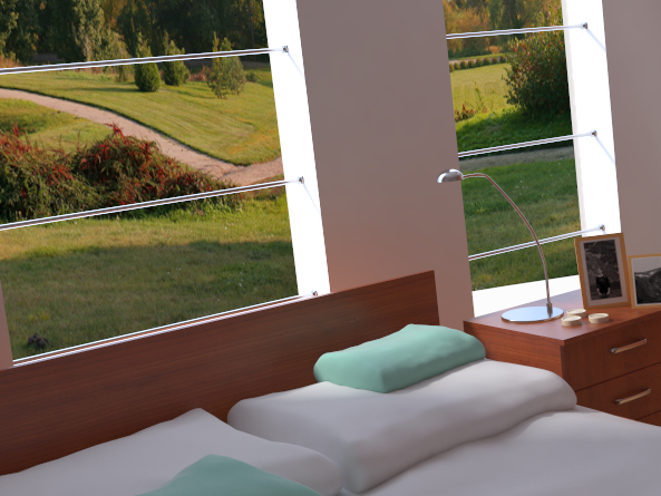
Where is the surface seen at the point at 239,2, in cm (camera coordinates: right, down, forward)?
(-45, -120, 480)

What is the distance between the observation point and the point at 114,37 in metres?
4.57

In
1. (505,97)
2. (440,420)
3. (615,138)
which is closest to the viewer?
(440,420)

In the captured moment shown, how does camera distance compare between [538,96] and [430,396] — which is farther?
[538,96]

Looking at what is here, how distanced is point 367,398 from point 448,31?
3.36 metres

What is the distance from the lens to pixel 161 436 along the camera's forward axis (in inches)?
82.1

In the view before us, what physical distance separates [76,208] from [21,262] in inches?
13.4

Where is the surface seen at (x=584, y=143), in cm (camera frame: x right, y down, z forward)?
(91, -37, 350)

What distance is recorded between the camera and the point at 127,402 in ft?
7.43

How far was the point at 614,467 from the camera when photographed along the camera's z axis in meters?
1.87

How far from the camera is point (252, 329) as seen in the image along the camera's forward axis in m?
2.42

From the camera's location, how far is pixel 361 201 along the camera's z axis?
113 inches

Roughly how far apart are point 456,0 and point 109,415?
138 inches

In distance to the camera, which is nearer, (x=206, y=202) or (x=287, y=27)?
(x=287, y=27)

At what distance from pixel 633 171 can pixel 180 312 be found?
2.33m

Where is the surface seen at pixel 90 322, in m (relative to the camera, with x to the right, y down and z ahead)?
(-1.11, 0.35, 4.62)

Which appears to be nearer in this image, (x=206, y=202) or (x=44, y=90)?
(x=44, y=90)

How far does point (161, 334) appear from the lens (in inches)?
90.4

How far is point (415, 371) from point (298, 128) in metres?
0.90

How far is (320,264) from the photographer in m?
2.85

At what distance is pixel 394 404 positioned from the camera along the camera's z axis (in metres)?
2.09

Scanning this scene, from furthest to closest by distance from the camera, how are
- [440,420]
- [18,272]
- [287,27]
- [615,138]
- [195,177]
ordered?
[195,177]
[18,272]
[615,138]
[287,27]
[440,420]

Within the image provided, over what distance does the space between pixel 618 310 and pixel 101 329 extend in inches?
109
